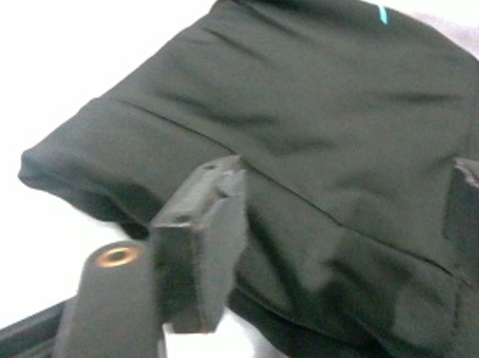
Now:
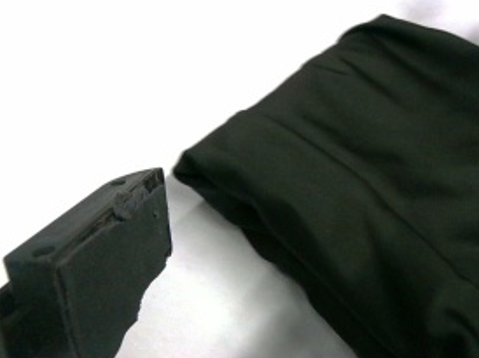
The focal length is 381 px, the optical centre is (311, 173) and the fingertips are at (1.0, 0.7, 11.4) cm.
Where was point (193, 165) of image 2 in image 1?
[35, 166]
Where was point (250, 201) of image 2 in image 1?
[103, 191]
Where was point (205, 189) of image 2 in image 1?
[58, 189]
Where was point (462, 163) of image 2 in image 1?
[340, 113]
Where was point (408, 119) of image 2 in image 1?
[285, 78]
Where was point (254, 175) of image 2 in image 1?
[103, 164]
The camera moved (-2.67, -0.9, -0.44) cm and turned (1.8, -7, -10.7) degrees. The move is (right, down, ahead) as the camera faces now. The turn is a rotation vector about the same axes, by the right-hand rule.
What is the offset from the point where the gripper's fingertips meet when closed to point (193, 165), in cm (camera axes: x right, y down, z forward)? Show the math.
Same point in image 1: (35, 166)
Lens distortion: small
Corrected for the turn = (35, 166) rotated by (-1.8, 7, 10.7) degrees = (105, 135)
Disparity in x = 105 - 193 = -88 px
Pixels from centre = 105 - 311 = -206 px
Depth = (focal length · move right - pixels from centre · move ahead) / disparity = (381 · (-2.67) - (-206) · (-0.44)) / (-88) = (-1017.27 - 90.64) / (-88) = -1107.91 / (-88) = 12.6 cm
Right of the camera = (x - centre x) · depth / focal length = (193 - 311) · 12.6 / 381 = -3.9 cm
Down from the camera = (y - centre y) · depth / focal length = (165 - 173) · 12.6 / 381 = -0.3 cm
Offset = (right, down, depth) - fingertips = (-3.9, -0.3, 12.6) - (1.0, 0.7, 11.4) = (-4.9, -1.0, 1.2) cm
Is that point where the fingertips would close? maybe
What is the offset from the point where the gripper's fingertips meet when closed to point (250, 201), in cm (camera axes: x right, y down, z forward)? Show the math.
Same point in image 1: (103, 191)
Lens distortion: small
Corrected for the turn = (103, 191) rotated by (-1.8, 7, 10.7) degrees = (159, 169)
Disparity in x = 159 - 250 = -91 px
Pixels from centre = 159 - 311 = -152 px
Depth = (focal length · move right - pixels from centre · move ahead) / disparity = (381 · (-2.67) - (-152) · (-0.44)) / (-91) = (-1017.27 - 66.88) / (-91) = -1084.15 / (-91) = 11.9 cm
Right of the camera = (x - centre x) · depth / focal length = (250 - 311) · 11.9 / 381 = -1.9 cm
Down from the camera = (y - centre y) · depth / focal length = (201 - 173) · 11.9 / 381 = 0.9 cm
Offset = (right, down, depth) - fingertips = (-1.9, 0.9, 11.9) - (1.0, 0.7, 11.4) = (-2.9, 0.2, 0.5) cm
Is that point where the fingertips would close? maybe
